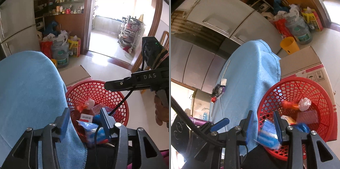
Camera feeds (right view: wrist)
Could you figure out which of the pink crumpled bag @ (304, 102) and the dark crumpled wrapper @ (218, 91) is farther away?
I'd go with the dark crumpled wrapper.
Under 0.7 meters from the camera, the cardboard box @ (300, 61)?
Yes
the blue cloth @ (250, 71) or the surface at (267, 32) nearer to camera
The blue cloth @ (250, 71), I think.
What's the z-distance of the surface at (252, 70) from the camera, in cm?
Maybe 31.2 centimeters.
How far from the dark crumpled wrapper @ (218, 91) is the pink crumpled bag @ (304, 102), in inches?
Roughly 18.4 inches.
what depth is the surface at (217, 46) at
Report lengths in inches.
About 53.5 inches from the camera.
